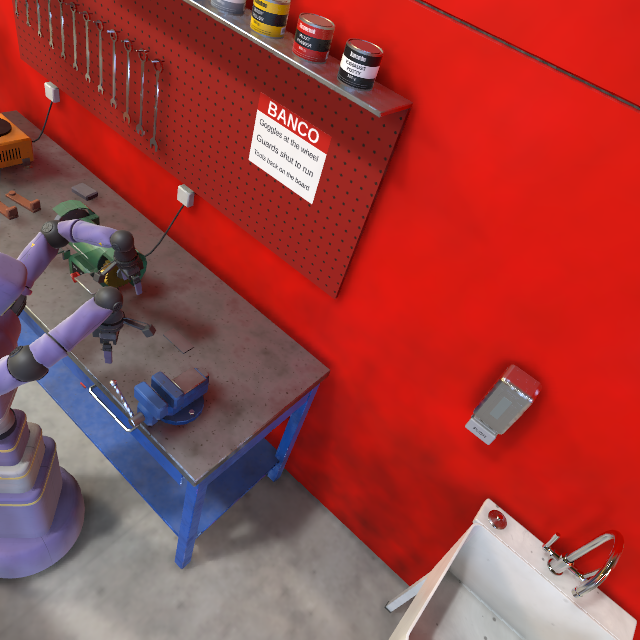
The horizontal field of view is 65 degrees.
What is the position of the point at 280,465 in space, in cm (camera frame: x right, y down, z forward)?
(-18.9, 69.5, 241.9)

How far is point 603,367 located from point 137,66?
189.5cm

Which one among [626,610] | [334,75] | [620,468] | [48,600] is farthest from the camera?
[48,600]

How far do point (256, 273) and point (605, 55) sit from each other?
136.5cm

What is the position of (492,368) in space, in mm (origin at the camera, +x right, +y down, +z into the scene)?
(524, 147, 1537)

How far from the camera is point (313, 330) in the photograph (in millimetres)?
1982

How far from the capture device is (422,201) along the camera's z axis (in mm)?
1438

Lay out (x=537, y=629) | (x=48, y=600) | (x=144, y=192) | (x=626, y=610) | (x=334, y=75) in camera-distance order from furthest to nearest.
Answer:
(x=144, y=192), (x=48, y=600), (x=537, y=629), (x=626, y=610), (x=334, y=75)

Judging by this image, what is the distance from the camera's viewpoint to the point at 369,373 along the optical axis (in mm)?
1889

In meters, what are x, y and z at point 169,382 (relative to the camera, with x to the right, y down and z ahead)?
(-0.465, 0.193, 1.565)

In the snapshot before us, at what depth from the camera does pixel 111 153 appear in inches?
91.74

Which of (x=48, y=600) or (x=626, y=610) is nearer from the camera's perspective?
(x=626, y=610)

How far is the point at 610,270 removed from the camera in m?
1.21

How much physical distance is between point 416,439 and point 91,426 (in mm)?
1445

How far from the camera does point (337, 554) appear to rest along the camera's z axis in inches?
93.31

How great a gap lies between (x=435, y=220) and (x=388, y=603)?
1.75 meters

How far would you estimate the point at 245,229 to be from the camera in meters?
1.94

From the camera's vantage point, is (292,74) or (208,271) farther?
(208,271)

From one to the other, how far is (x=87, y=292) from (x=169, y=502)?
934 mm

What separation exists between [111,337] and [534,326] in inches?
43.91

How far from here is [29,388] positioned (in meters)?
2.55

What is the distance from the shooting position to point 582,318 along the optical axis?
1298mm
